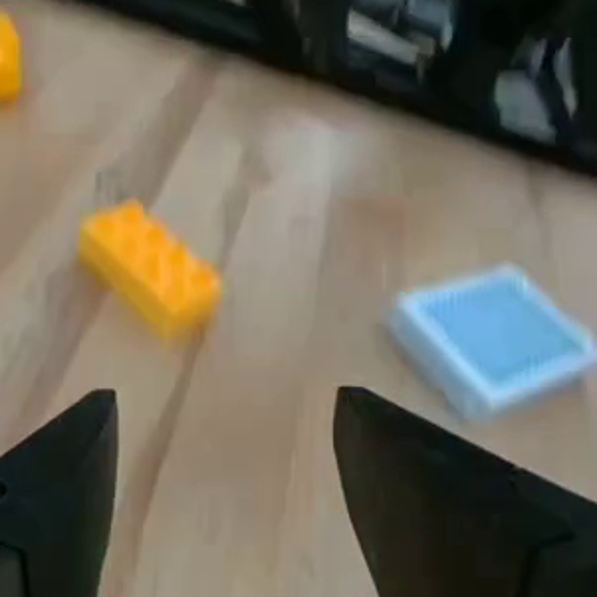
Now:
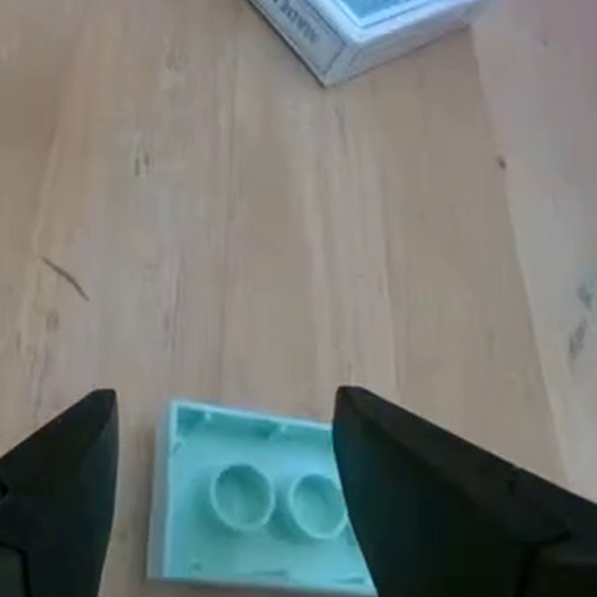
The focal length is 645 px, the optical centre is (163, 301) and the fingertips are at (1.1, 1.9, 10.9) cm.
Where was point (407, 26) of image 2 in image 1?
[531, 386]
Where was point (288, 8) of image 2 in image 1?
[441, 374]
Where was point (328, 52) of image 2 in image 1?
[471, 404]
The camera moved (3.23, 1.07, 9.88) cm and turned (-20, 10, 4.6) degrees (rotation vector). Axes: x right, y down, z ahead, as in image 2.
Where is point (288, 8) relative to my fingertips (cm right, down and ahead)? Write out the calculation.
In image 1: (441, 374)
Lens distortion: small
With the camera's turn undone = (441, 374) rotated by (20, -10, -4.6) degrees = (316, 130)
Shift in y = 130 - 8 = 122 px
Pixels from centre = 130 - 301 = -171 px
Depth = (focal length * move down - pixels from centre * move ahead) / shift = (645 * 1.07 - (-171) * 9.88) / 122 = (690.15 - (-1689.48)) / 122 = 2379.63 / 122 = 19.5 cm
Right of the camera = (x - centre x) * depth / focal length = (288 - 163) * 19.5 / 645 = 3.8 cm
Down from the camera = (y - centre y) * depth / focal length = (8 - 301) * 19.5 / 645 = -8.9 cm
From the fingertips = (right, down, depth) - fingertips = (3.8, -8.9, 19.5) - (1.1, 1.9, 10.9) = (2.7, -10.8, 8.6) cm
Between the fingers? no
